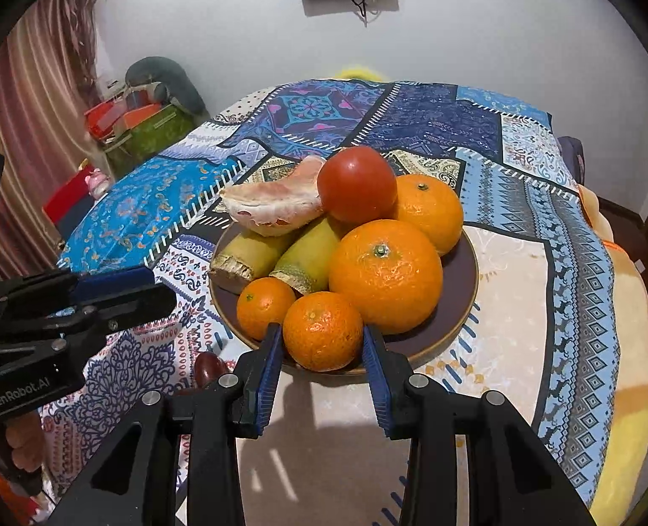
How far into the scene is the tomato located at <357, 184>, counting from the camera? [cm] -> That's 13.7 centimetres.
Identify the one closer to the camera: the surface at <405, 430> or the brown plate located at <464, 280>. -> The surface at <405, 430>.
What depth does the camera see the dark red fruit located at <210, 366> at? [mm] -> I'd say 137 millimetres.
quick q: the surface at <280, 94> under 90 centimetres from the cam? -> Yep
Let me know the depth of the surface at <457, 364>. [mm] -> 131 millimetres.
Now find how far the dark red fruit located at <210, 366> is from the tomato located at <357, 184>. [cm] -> Straight line: 13.5 centimetres.
